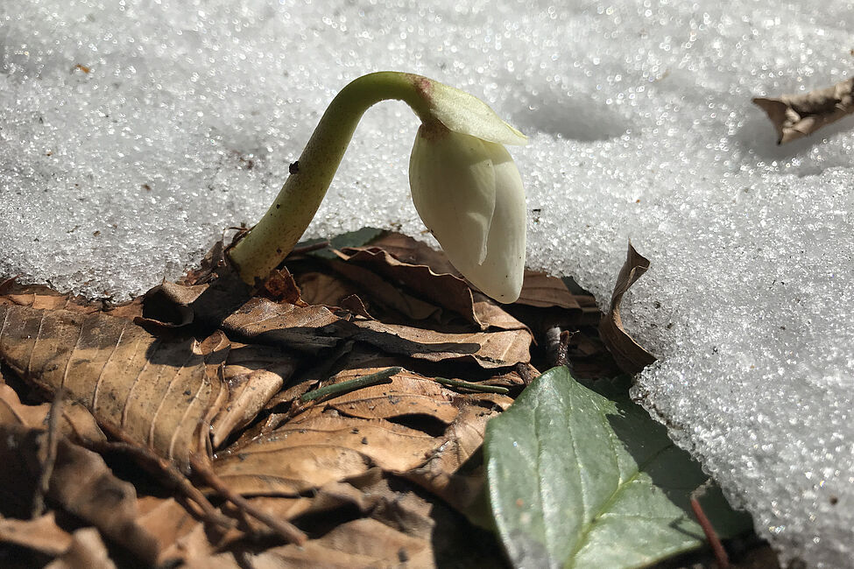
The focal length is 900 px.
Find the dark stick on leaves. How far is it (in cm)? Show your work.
Location: (163, 472)
Edge pixels: (102, 426), (233, 523)
Size in pixels = sqrt((233 - 102)^2 + (523 - 426)^2) = 163 px
Physical size: about 2.5 cm
Distance = focal length * physical size / size in pixels = 900 * 2.5 / 163 = 13.8 cm
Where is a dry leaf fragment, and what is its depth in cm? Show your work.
Location: (372, 333)
Edge pixels: (225, 319), (530, 356)
Size in pixels = sqrt((530 - 225)^2 + (356 - 319)^2) = 307 px
Physical size: about 6.1 cm
Distance = focal length * physical size / size in pixels = 900 * 6.1 / 307 = 17.9 cm
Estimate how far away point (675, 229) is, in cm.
20.2
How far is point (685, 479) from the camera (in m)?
0.151
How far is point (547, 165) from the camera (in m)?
0.225
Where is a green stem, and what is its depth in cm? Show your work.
Location: (320, 169)
Edge pixels: (239, 272), (397, 73)
Size in pixels = sqrt((397 - 239)^2 + (272 - 73)^2) = 254 px
Physical size: about 4.8 cm
Distance = focal length * physical size / size in pixels = 900 * 4.8 / 254 = 17.0 cm
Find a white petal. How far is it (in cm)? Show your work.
Location: (504, 234)
Edge pixels: (498, 300), (507, 151)
Size in pixels = sqrt((507 - 498)^2 + (300 - 151)^2) = 149 px
Physical size: about 2.7 cm
Distance = focal length * physical size / size in pixels = 900 * 2.7 / 149 = 16.3 cm
